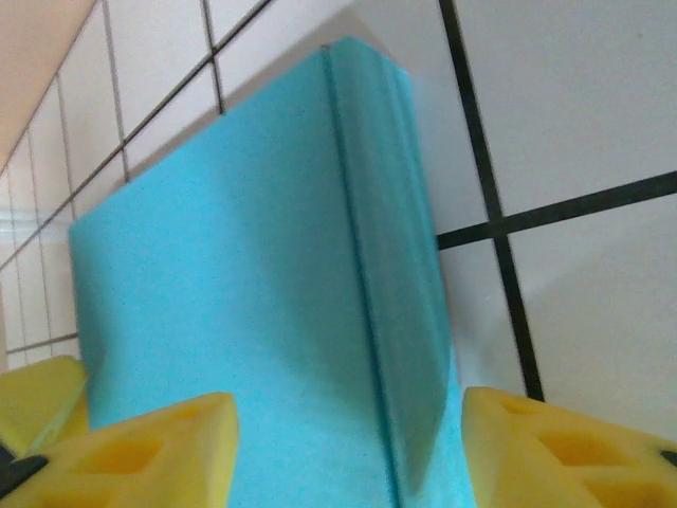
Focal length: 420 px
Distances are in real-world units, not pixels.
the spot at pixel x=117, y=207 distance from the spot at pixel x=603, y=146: 16.9 centimeters.
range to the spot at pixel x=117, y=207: 17.1 centimeters.
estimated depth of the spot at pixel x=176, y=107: 19.6 centimeters.
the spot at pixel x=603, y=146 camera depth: 8.3 centimeters.
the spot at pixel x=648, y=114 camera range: 7.8 centimeters.
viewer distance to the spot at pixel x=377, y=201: 8.6 centimeters.
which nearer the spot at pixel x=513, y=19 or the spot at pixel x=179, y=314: The spot at pixel x=513, y=19.
